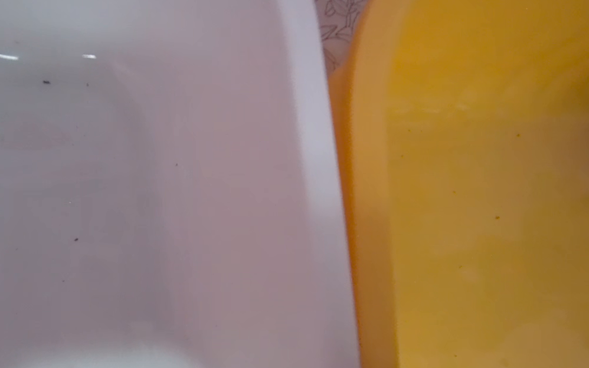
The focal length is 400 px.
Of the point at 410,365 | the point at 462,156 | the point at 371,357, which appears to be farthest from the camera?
the point at 462,156

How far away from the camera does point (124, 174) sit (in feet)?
0.411

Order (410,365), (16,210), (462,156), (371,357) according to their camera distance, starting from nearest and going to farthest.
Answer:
(371,357) < (16,210) < (410,365) < (462,156)

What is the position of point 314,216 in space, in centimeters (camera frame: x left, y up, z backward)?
(-0.3, -0.6, -7.8)

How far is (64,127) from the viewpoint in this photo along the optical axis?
0.119 metres

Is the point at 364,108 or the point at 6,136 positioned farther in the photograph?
the point at 6,136

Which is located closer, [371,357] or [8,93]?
[371,357]

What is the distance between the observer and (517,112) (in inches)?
7.78

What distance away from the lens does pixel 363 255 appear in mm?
81

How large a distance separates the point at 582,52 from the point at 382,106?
119mm

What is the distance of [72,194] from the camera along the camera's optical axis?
0.383 feet

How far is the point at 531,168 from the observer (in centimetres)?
19.9

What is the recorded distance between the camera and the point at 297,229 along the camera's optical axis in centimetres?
8.1

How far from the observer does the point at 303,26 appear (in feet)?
0.269

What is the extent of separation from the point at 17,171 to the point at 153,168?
43 millimetres

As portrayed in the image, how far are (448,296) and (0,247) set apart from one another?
0.547ft

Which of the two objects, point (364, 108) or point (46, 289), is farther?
point (46, 289)

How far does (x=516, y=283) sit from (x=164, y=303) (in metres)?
0.147

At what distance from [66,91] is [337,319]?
10.8 centimetres

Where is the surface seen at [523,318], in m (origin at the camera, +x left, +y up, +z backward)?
(-0.092, -0.054, -0.187)

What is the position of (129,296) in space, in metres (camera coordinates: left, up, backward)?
(0.054, -0.035, -0.120)

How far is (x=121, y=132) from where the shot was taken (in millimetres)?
127

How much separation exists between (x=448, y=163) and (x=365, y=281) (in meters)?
0.113
